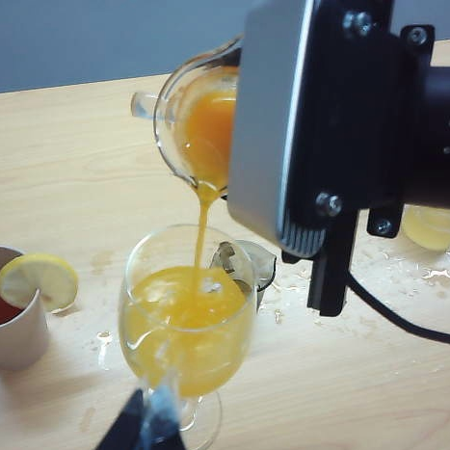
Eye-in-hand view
the cup at (x=15, y=342) distance (gripper tips) ... 27.7 centimetres.
fingertips to the lemon slice at (x=31, y=272) along approach axis ... 20.3 centimetres.
the lemon slice at (x=31, y=272) L/R ... Left.
